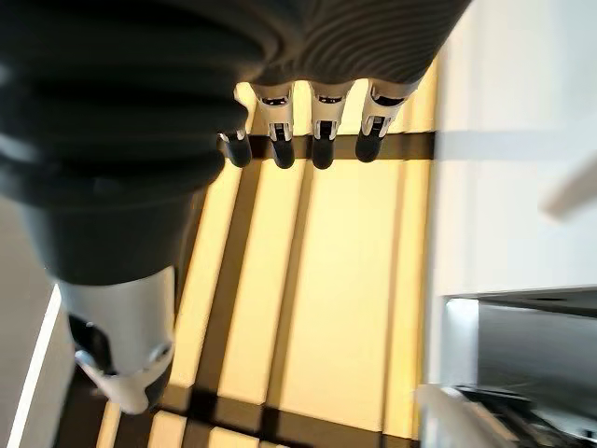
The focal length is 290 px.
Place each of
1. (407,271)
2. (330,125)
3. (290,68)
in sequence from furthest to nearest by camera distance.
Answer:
(407,271) > (330,125) > (290,68)

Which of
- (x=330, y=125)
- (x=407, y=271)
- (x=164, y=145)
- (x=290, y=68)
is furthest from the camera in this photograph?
(x=407, y=271)

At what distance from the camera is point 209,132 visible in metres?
0.062

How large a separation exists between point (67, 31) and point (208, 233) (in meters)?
0.794

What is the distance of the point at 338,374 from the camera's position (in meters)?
0.671

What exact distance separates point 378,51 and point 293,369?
28.26 inches

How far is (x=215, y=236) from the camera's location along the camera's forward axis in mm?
807

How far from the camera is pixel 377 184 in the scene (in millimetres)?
731

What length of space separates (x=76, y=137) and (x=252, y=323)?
2.422ft

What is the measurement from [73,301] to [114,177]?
30 millimetres

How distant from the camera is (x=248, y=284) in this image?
76.7cm

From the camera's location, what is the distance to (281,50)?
0.067 meters

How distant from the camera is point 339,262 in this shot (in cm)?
72.2

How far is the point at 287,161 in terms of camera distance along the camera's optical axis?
0.185m

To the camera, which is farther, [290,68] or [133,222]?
[290,68]

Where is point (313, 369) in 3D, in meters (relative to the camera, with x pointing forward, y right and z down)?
(0.689, 0.069, 0.305)

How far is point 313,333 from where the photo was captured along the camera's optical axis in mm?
706

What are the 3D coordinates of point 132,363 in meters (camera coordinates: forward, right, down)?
(0.073, -0.037, 0.031)

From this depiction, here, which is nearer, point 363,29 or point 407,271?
point 363,29

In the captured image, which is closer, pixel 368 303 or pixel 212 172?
pixel 212 172

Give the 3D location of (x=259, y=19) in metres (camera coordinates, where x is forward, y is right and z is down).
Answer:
(0.053, -0.004, -0.039)

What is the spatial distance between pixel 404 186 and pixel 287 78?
685 mm
